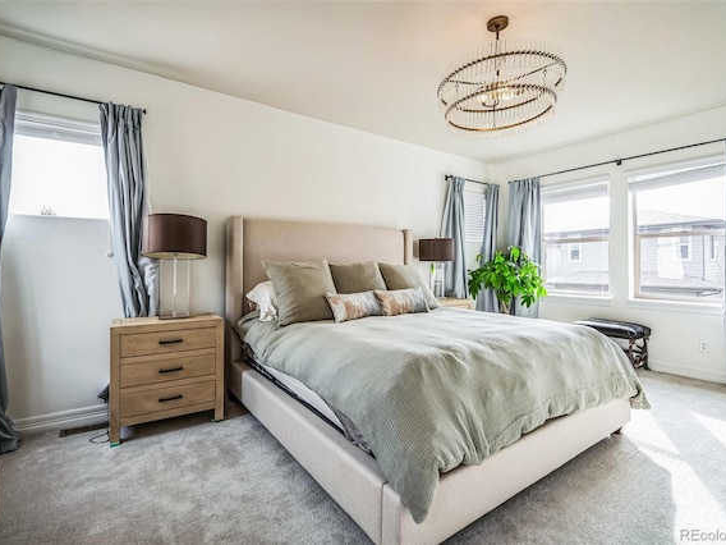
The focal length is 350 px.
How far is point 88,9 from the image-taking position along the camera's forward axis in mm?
2006

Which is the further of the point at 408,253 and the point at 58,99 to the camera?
the point at 408,253

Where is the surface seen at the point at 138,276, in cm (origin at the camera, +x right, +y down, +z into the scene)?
(-166, 3, 251)

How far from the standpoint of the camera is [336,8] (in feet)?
6.68

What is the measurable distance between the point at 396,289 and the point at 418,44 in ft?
6.20

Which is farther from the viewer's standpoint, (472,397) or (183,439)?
(183,439)

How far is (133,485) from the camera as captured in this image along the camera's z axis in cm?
174

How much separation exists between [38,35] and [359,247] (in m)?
2.86

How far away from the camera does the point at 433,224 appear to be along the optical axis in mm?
4621

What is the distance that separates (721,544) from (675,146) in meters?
3.77

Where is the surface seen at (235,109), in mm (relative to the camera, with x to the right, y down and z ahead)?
(-1152, -1471, 3099)

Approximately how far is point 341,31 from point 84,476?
2997mm

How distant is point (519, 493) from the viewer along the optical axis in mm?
1726

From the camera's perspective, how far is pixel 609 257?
14.0ft

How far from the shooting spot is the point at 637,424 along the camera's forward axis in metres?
2.52

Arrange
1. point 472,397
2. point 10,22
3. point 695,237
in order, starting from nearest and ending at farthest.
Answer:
point 472,397, point 10,22, point 695,237

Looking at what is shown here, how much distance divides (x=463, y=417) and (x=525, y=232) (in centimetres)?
411

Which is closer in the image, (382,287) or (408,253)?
(382,287)

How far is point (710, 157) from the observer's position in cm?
353

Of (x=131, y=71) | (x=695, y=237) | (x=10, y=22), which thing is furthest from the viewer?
(x=695, y=237)

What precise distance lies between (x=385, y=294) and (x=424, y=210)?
2.01 metres

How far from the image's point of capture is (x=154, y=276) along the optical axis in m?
2.57

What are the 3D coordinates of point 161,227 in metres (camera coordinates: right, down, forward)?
(-1.36, -0.31, 2.30)
